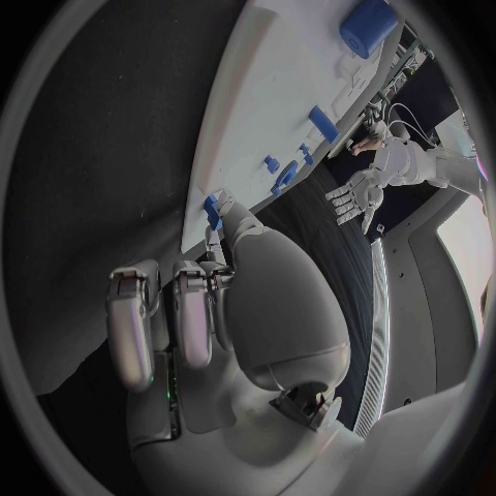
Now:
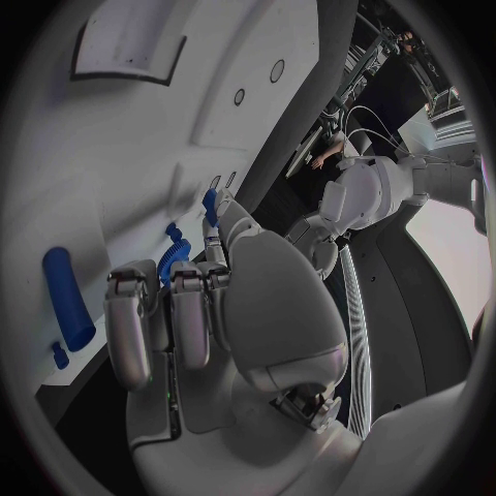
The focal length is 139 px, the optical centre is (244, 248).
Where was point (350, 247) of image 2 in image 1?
[383, 241]
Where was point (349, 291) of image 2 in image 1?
[377, 286]
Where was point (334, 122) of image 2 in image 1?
[376, 111]
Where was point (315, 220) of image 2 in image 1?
[369, 174]
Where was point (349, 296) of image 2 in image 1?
[376, 290]
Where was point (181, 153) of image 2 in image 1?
[327, 108]
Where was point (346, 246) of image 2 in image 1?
[379, 239]
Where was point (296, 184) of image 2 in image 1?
[334, 168]
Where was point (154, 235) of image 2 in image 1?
[299, 144]
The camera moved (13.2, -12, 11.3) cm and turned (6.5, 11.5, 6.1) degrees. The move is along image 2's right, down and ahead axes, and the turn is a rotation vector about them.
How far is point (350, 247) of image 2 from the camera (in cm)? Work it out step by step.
Match in image 1: (383, 241)
Lens distortion: too large to triangulate
Depth by eye ~ 251.3 cm
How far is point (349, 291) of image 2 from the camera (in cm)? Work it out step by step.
Match in image 1: (377, 286)
Lens distortion: too large to triangulate
Depth by eye ~ 195.8 cm
